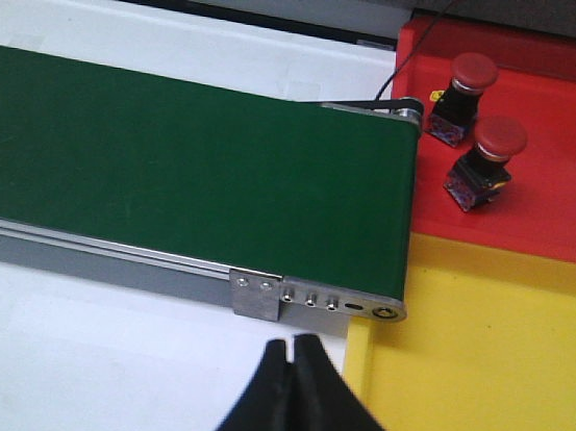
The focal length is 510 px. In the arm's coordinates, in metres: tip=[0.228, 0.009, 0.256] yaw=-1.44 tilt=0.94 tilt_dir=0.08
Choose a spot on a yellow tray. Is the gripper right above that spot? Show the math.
Yellow tray: pixel (490, 396)
Spot straight below the gripper: below the picture
Error right in the picture: about 0.148 m
Error up in the picture: about 0.067 m
Picture right, in the arm's axes = (cos(yaw), sin(yaw)) = (cos(-1.44), sin(-1.44)) = (0.130, -0.991)
Picture up, in the arm's axes = (-sin(yaw), cos(yaw)) = (0.991, 0.130)
Move = error right * picture right + error up * picture up = 0.148 * (0.130, -0.991) + 0.067 * (0.991, 0.130) = (0.086, -0.138) m
Goal = tip + move = (0.228, 0.009) + (0.086, -0.138) = (0.314, -0.129) m
Length of the move = sqrt(0.086^2 + (-0.138)^2) = 0.163 m
Lined up (within 0.02 m)? 0.163 >= 0.02, so no
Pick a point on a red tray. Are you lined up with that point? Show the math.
Red tray: pixel (573, 177)
Spot straight below the gripper: below the picture
Error right in the picture: about 0.264 m
Error up in the picture: about 0.260 m
Picture right, in the arm's axes = (cos(yaw), sin(yaw)) = (cos(-1.44), sin(-1.44)) = (0.130, -0.991)
Picture up, in the arm's axes = (-sin(yaw), cos(yaw)) = (0.991, 0.130)
Move = error right * picture right + error up * picture up = 0.264 * (0.130, -0.991) + 0.260 * (0.991, 0.130) = (0.292, -0.228) m
Goal = tip + move = (0.228, 0.009) + (0.292, -0.228) = (0.520, -0.219) m
Length of the move = sqrt(0.292^2 + (-0.228)^2) = 0.370 m
Lined up (within 0.02 m)? 0.370 >= 0.02, so no
